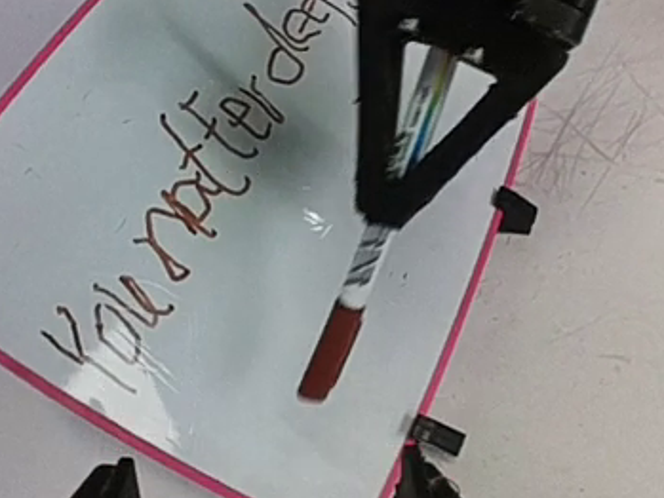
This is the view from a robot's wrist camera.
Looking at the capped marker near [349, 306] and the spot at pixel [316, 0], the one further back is the spot at pixel [316, 0].
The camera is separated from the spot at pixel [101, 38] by 312 millimetres.
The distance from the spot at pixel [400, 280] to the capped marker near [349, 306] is 146 millimetres.
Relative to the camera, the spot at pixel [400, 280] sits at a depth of 366 millimetres.
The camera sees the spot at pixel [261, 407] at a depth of 315 millimetres.
